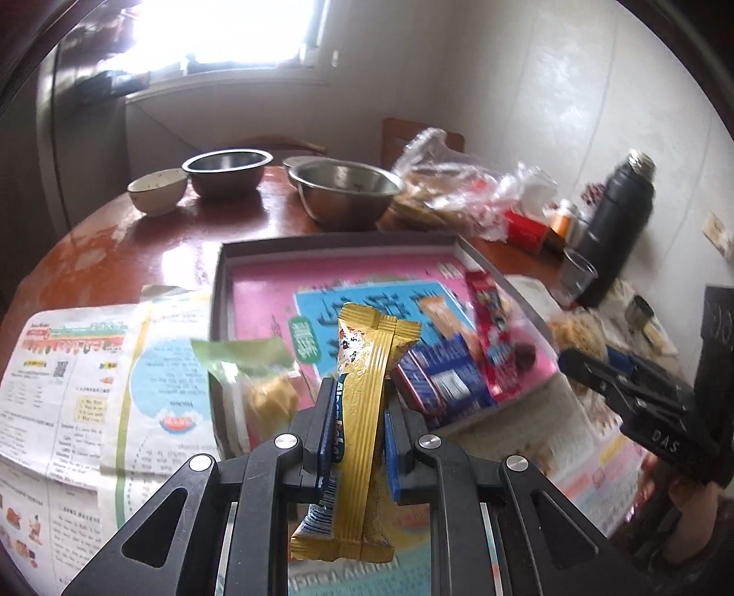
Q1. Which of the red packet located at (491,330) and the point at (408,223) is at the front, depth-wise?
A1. The red packet located at (491,330) is closer.

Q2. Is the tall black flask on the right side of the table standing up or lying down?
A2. The tall black flask is standing up.

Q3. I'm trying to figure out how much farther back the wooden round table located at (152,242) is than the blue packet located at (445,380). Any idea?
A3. 12.0 cm, approximately.

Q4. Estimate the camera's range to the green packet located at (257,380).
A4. About 15.7 cm from the camera.

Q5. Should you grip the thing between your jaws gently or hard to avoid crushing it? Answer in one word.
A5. Gently

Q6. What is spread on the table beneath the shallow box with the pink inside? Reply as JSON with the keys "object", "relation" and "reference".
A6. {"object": "newspaper", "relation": "under", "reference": "shallow box with pink inside"}

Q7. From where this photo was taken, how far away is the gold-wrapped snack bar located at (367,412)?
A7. 9.9 cm from the camera.

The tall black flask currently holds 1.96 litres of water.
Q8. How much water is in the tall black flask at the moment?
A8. 1.96 litres

